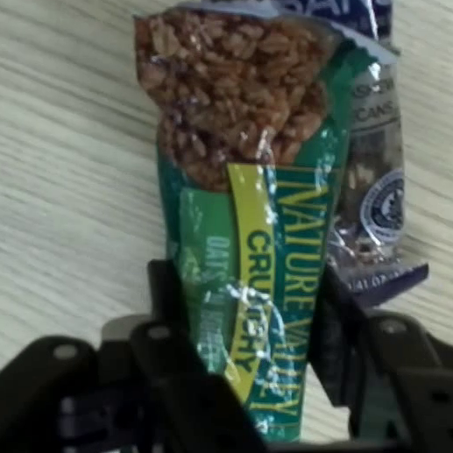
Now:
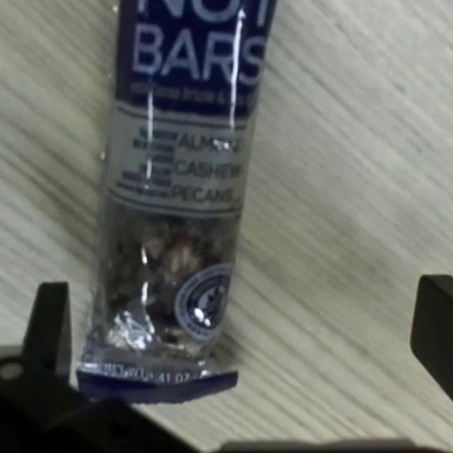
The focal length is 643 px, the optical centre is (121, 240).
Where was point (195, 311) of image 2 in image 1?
[380, 217]
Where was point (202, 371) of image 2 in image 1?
[395, 270]
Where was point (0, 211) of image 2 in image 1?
hidden
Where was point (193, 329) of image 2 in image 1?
[381, 233]
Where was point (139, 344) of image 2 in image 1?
[336, 259]
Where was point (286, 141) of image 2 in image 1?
[424, 45]
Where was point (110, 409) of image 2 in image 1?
on the gripper
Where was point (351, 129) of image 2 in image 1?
out of view
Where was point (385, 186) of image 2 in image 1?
out of view
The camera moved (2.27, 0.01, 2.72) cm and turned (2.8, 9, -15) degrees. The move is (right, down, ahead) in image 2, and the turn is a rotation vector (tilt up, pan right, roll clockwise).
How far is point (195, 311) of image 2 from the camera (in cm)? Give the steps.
Match in image 1: (380, 217)
Lens distortion: small
Corrected for the turn = (380, 217) rotated by (-2.8, -9, 15) degrees = (263, 300)
Parallax in x = 263 - 195 = 68 px
Pixels from centre = 263 - 121 = 142 px
Depth = (focal length * move right - pixels from centre * move ahead) / parallax = (643 * 2.27 - 142 * 2.72) / 68 = (1459.61 - 386.24) / 68 = 1073.37 / 68 = 15.8 cm
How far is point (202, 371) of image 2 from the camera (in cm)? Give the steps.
Match in image 1: (395, 270)
Lens distortion: small
Corrected for the turn = (395, 270) rotated by (-2.8, -9, 15) degrees = (265, 353)
Parallax in x = 265 - 202 = 63 px
Pixels from centre = 265 - 121 = 144 px
Depth = (focal length * move right - pixels from centre * move ahead) / parallax = (643 * 2.27 - 144 * 2.72) / 63 = (1459.61 - 391.68) / 63 = 1067.93 / 63 = 17.0 cm
